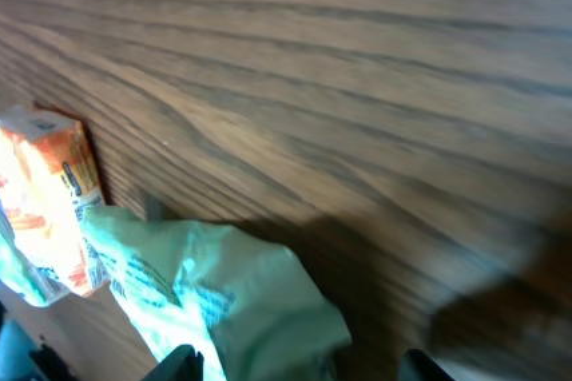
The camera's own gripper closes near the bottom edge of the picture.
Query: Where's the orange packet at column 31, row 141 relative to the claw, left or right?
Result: left
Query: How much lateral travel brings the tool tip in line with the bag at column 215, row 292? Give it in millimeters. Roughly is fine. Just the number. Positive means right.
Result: -23
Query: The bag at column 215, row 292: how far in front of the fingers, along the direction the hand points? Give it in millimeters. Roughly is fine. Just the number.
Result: 14
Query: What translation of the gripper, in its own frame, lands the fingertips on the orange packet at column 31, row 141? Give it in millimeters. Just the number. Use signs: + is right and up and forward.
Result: (-103, 29, 81)
